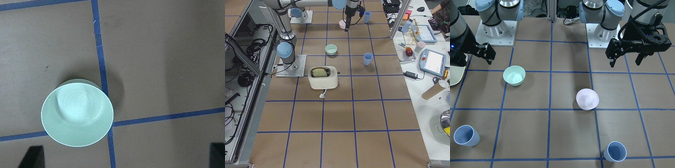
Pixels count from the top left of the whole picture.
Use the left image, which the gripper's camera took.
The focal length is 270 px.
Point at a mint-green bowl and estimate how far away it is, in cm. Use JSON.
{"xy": [76, 113], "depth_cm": 48.9}
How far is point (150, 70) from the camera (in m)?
0.475
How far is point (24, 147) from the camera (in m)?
0.507
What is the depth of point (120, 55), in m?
0.463
